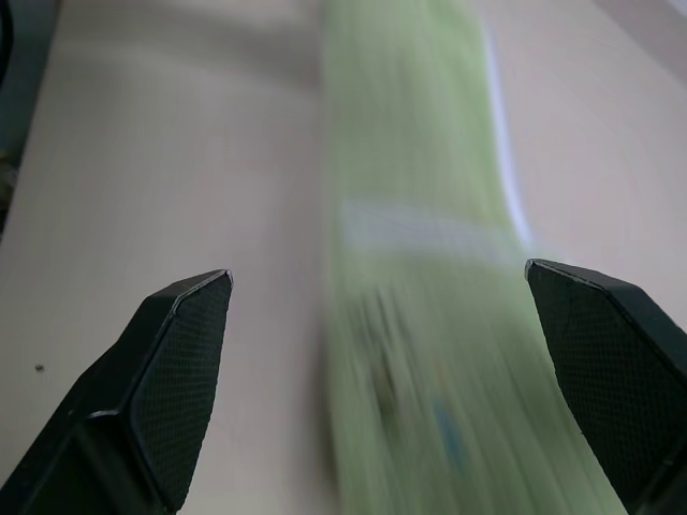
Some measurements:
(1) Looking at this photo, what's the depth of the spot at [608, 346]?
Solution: The camera is 2.8 in from the spot at [608, 346].
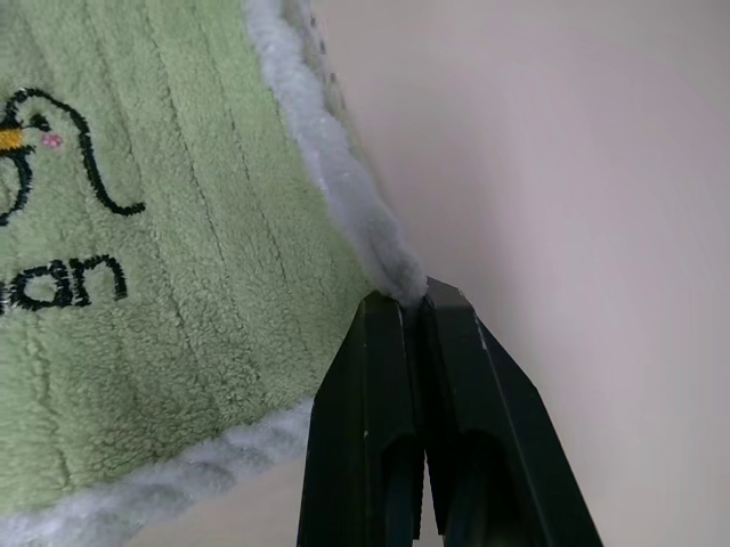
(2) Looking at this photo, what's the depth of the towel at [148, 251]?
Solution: The camera is 3.8 in from the towel at [148, 251].
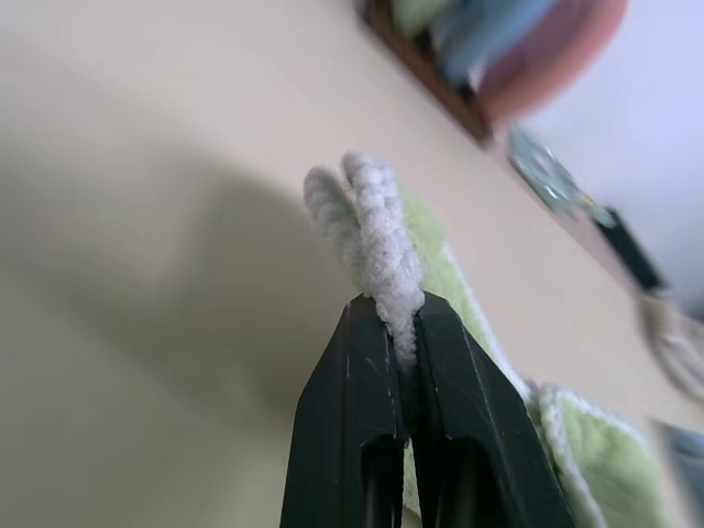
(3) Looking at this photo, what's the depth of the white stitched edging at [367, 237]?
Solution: The camera is 3.4 in from the white stitched edging at [367, 237].
